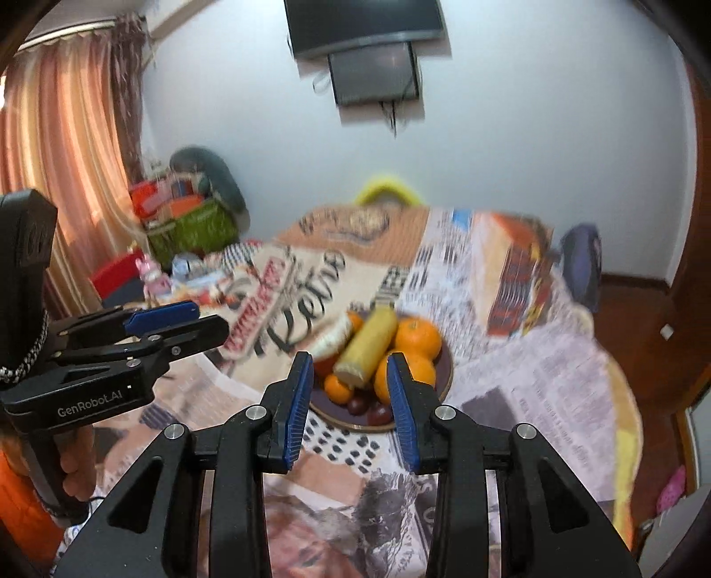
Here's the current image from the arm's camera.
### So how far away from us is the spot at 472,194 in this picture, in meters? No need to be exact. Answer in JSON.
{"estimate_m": 1.21}

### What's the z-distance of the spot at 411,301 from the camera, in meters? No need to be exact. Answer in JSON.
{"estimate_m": 0.44}

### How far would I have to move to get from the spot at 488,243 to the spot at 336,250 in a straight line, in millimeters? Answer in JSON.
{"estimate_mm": 320}

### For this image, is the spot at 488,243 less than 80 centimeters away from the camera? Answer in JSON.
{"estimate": true}

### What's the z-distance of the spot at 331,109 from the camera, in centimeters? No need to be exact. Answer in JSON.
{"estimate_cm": 115}

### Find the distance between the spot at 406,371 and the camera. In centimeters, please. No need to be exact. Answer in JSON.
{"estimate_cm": 10}

